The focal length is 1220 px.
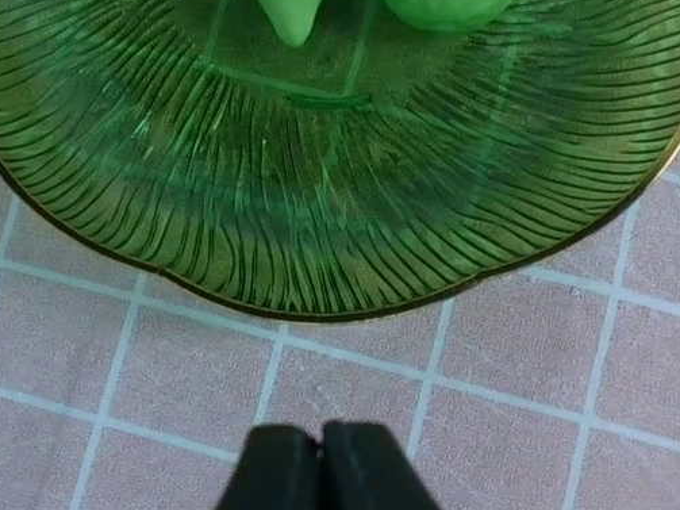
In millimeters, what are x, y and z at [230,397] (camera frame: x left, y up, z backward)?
(35, -46, -394)

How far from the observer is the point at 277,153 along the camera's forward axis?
1.321 ft

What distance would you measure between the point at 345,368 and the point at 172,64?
0.12 m

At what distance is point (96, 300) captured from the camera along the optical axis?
398mm

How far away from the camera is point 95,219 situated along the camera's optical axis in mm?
373

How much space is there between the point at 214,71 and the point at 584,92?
4.78 inches

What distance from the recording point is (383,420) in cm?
39.0

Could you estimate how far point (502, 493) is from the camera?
0.38 metres

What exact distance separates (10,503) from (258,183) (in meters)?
0.13

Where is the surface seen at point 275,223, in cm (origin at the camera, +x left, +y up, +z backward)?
(2.1, 1.0, -39.3)

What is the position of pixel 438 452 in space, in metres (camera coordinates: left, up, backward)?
(-0.031, -0.061, -0.387)

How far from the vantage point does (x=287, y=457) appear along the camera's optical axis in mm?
107

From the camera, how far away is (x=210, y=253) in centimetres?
37.8

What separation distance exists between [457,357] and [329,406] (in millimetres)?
43

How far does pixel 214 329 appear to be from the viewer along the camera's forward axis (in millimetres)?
397

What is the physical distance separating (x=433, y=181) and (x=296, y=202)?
0.146 ft

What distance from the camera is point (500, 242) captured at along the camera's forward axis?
0.37m

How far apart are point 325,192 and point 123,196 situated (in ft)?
0.21
